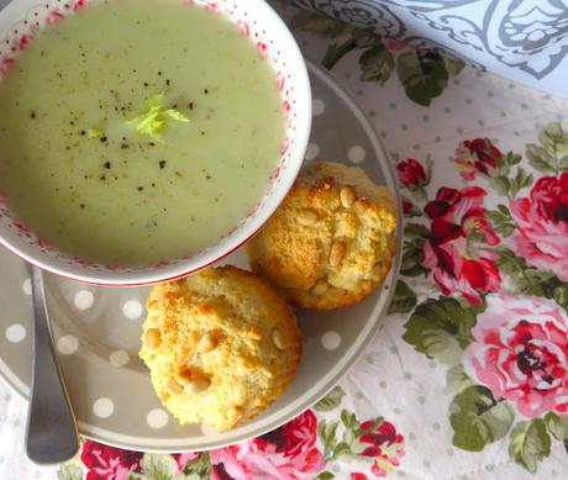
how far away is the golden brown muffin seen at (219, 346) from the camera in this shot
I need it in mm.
Its depth is about 481mm.
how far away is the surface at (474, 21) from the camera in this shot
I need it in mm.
Its depth is about 513mm.
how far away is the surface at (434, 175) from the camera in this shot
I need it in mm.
Its depth is about 565mm.
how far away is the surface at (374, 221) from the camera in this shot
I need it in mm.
Its depth is about 498mm.
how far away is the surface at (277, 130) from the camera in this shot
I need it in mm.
Its depth is about 488mm.
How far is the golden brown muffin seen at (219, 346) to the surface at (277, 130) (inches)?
Best guess: 4.0in.
